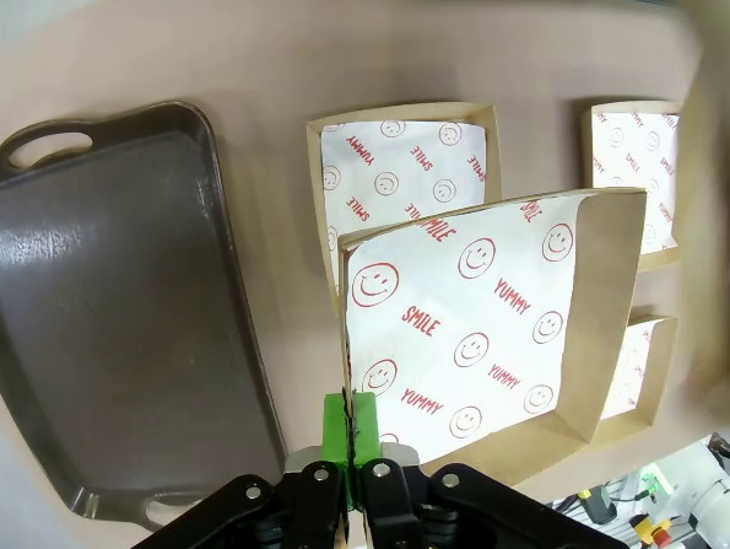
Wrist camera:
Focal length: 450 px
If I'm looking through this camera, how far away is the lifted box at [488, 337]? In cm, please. ~16.8 centimetres
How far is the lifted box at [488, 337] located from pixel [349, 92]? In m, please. ~0.214 metres
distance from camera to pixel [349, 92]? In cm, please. ~30.3 centimetres
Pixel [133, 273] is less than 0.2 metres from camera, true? no
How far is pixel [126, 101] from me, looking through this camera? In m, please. ~0.285 metres
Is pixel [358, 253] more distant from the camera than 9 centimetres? yes
